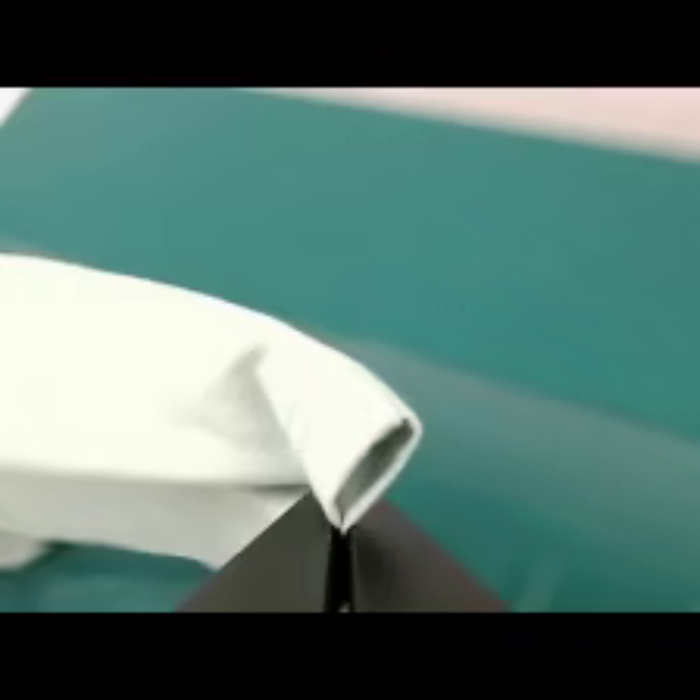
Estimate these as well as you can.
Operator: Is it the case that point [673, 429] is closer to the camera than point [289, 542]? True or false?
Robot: false
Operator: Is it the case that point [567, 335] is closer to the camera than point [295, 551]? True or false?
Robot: false
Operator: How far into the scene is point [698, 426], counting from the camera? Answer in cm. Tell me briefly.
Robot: Roughly 60.8 centimeters.
